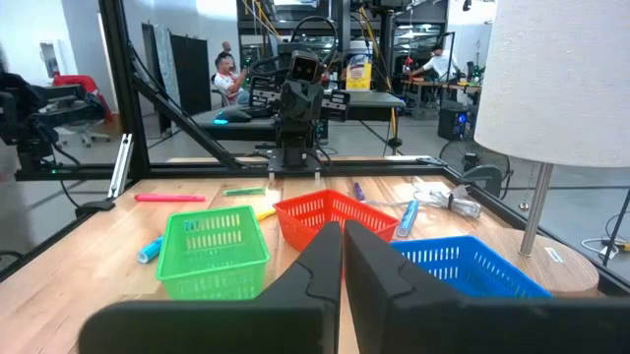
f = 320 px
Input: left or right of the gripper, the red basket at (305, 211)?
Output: Easy: left.
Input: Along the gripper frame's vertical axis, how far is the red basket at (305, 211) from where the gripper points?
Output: You'd move 0.169 m down.
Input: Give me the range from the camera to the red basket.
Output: It's roughly 0.504 m from the lens.
